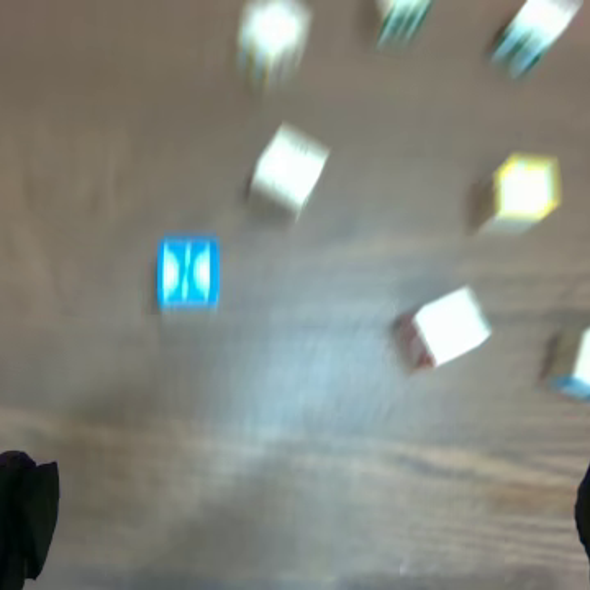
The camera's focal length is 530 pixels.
Could you tell me whether the blue cube at (187, 259) would fit into a gap 2 inches wide? Reply YES or NO.
YES

Can you tell how far the blue cube at (187, 259) is from the camera in inches? Round it.
Depth: 11 inches.

